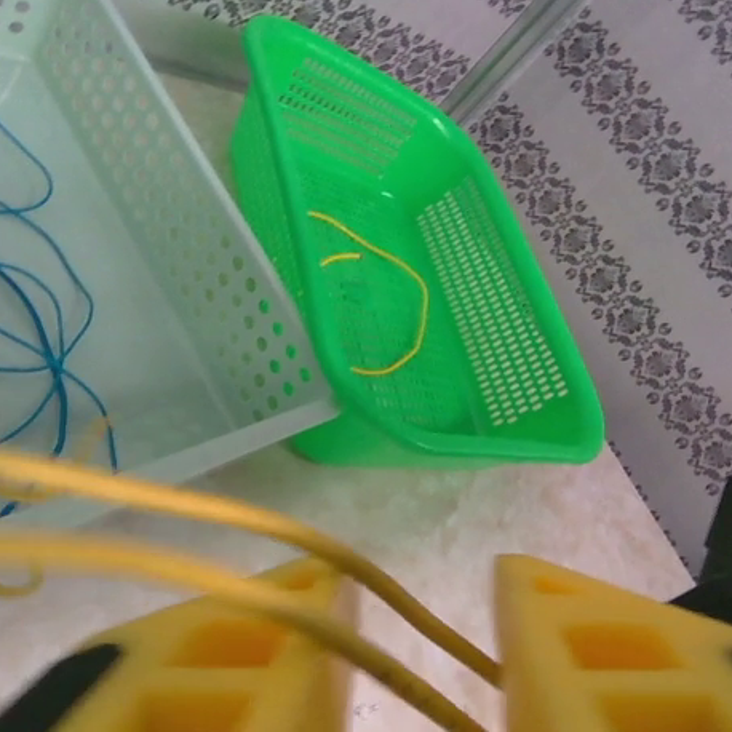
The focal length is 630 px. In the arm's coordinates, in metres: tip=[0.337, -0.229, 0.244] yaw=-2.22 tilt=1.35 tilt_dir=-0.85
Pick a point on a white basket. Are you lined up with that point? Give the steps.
White basket: pixel (197, 355)
Spot straight below the gripper: below the picture
Offset right in the picture ≈ 0.007 m
Offset up in the picture ≈ 0.227 m
Picture right, in the arm's axes = (cos(yaw), sin(yaw)) = (cos(-2.22), sin(-2.22)) = (-0.605, -0.797)
Picture up, in the arm's axes = (-sin(yaw), cos(yaw)) = (0.797, -0.605)
Move = offset right · picture right + offset up · picture up = 0.007 · (-0.605, -0.797) + 0.227 · (0.797, -0.605) = (0.177, -0.143) m
New position = tip + move = (0.337, -0.229) + (0.177, -0.143) = (0.514, -0.372) m
Length of the move = √(0.177² + (-0.143)²) = 0.228 m
Lined up (within 0.02 m)? 0.228 ≥ 0.02, so no
